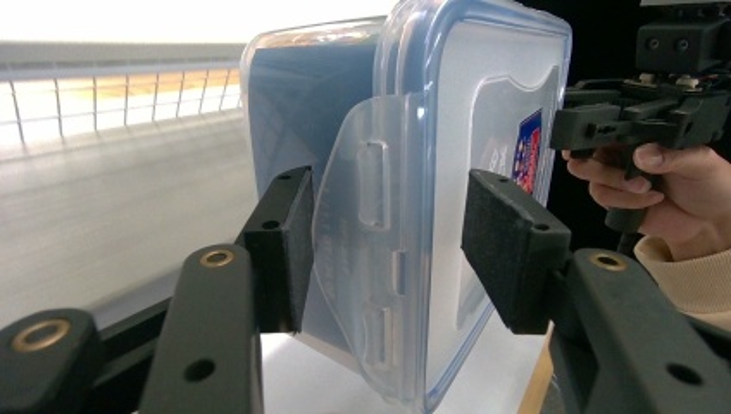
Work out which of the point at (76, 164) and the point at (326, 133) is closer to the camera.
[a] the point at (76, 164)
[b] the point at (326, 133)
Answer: b
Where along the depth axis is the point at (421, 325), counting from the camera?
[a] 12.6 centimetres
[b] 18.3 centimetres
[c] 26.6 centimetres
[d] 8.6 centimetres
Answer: a
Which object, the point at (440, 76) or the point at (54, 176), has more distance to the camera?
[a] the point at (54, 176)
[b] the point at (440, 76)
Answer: a
